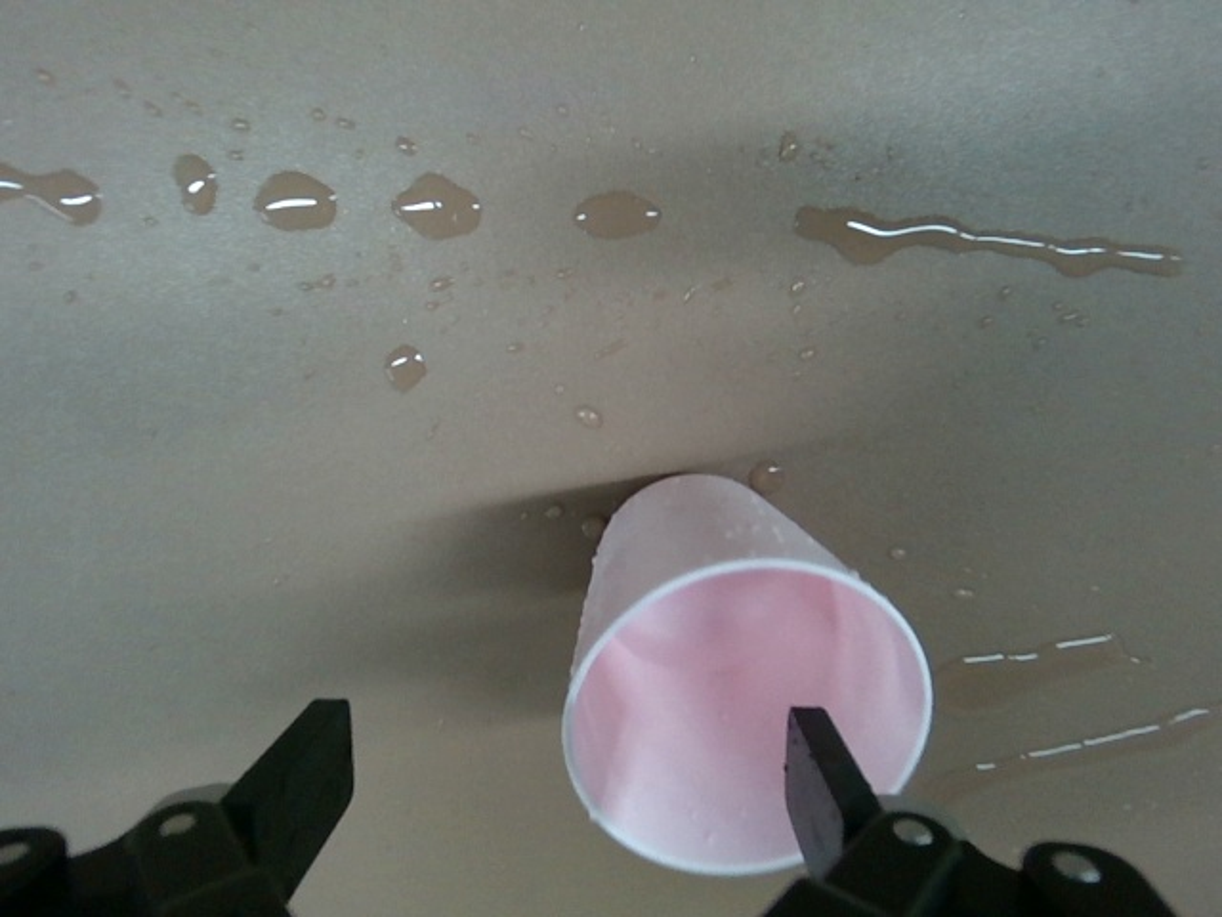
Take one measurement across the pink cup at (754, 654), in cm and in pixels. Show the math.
Actual span ~ 7.5 cm
Opposite edges: (608, 832), (834, 558)
Apparent span = sqrt((834 - 608)**2 + (832 - 558)**2) = 355 px
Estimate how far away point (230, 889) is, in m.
0.08
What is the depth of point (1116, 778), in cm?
27.2
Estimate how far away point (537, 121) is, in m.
0.19
